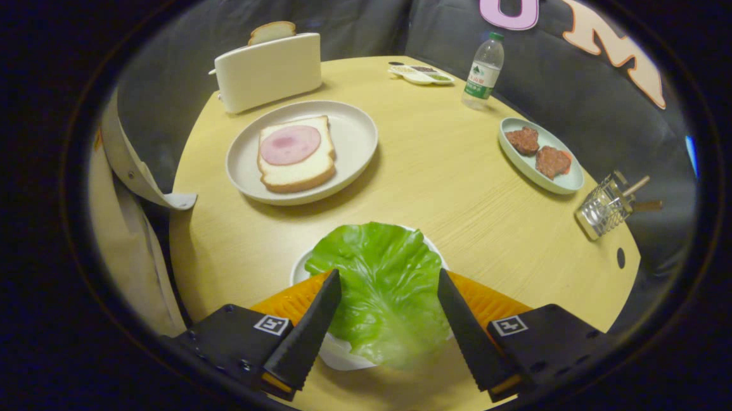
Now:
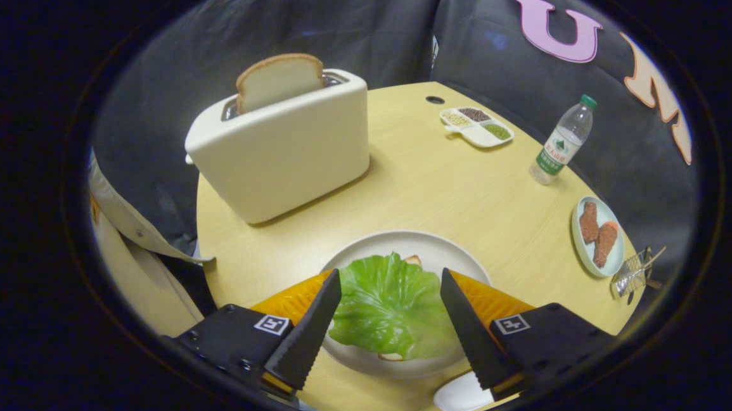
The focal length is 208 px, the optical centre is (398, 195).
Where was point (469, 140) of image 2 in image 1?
[408, 79]
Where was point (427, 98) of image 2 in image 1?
[390, 62]
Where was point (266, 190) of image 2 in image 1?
[250, 90]
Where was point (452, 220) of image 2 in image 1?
[368, 113]
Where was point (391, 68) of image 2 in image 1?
[371, 47]
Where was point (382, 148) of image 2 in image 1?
[336, 83]
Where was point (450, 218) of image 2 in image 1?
[367, 112]
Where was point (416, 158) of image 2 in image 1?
[358, 87]
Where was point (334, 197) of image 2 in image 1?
[292, 104]
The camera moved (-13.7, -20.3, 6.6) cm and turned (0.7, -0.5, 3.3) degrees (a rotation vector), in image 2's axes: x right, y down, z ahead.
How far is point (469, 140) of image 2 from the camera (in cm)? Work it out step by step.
Match in image 1: (408, 79)
Lens distortion: too large to triangulate
Depth ≈ 39.7 cm
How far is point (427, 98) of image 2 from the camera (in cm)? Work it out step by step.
Match in image 1: (390, 62)
Lens distortion: too large to triangulate
Depth ≈ 53.6 cm
